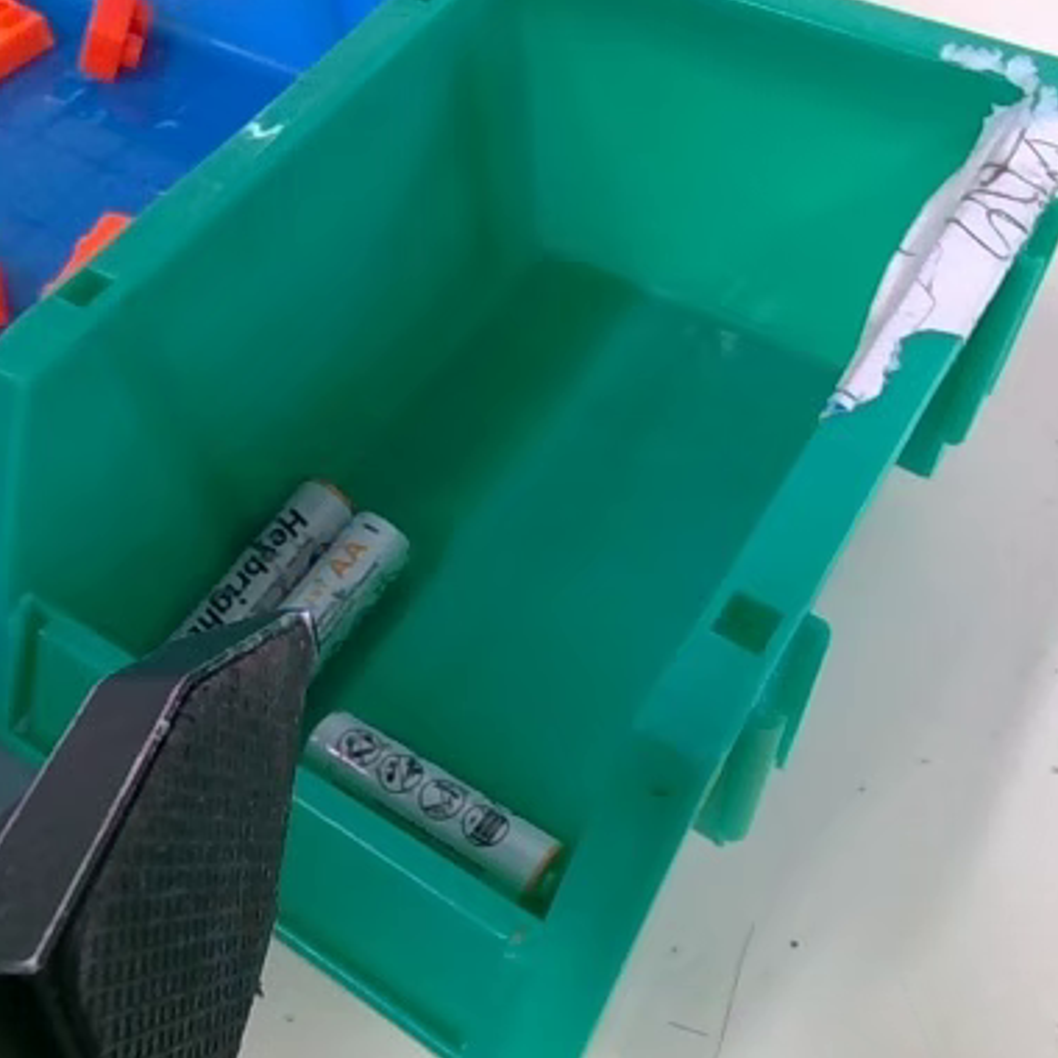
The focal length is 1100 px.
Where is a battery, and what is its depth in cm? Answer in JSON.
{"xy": [360, 755], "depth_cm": 19.0}
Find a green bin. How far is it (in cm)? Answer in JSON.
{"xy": [533, 268], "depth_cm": 27.1}
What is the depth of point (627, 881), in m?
0.134
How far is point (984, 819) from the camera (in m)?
0.195
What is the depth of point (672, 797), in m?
0.133
